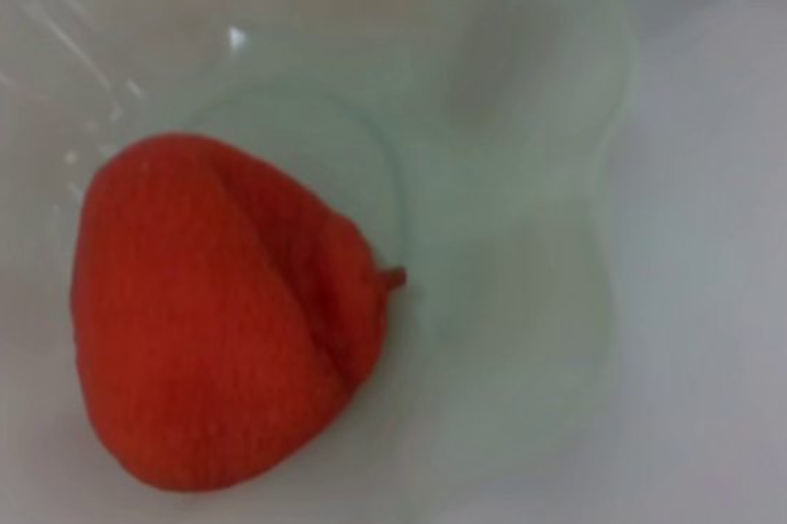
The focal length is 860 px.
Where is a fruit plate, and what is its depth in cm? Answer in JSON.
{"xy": [536, 145], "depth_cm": 21.1}
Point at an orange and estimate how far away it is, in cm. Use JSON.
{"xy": [217, 306], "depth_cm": 18.9}
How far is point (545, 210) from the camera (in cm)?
20.9
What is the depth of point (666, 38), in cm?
24.3
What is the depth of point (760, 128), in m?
0.23
